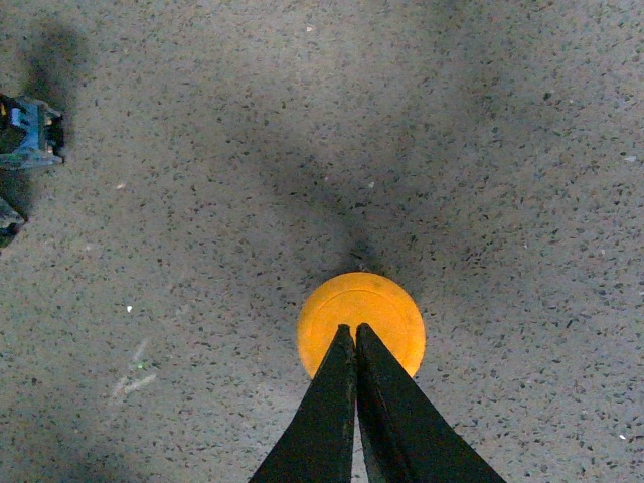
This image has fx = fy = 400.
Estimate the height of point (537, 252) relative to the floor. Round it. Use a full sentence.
Point (537, 252) is 0in above the floor.

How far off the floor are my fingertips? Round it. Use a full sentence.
To bring its tips level with the floor, the hand must descend 3in.

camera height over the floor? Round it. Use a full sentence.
The camera is 7in above the floor.

